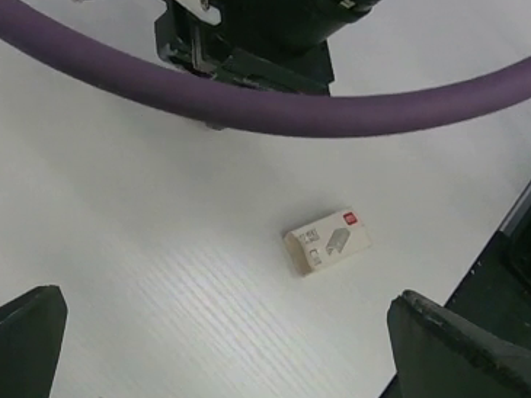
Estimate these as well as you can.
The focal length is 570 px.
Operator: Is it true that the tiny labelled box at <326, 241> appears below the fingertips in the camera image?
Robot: no
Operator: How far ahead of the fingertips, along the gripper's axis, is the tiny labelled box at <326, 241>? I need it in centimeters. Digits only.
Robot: 15.7
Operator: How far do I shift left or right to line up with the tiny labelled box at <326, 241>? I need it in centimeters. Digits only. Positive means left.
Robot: -6.8
